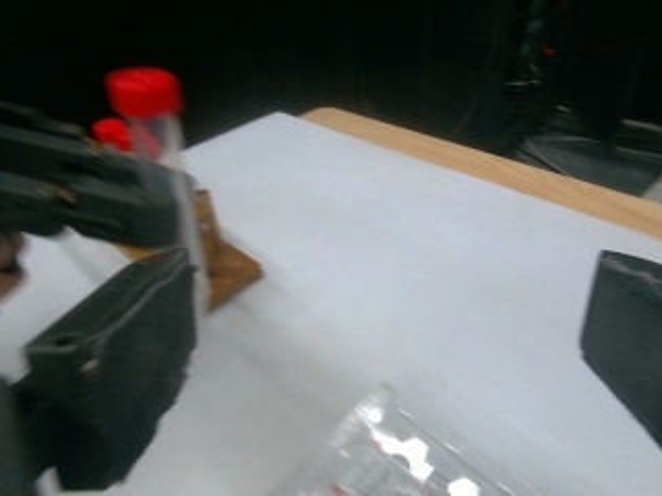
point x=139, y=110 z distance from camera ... 0.16 metres
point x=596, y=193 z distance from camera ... 0.48 metres
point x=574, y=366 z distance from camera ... 0.29 metres
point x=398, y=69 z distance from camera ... 1.59 metres
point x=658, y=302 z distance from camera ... 0.07 metres
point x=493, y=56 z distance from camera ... 1.42 metres
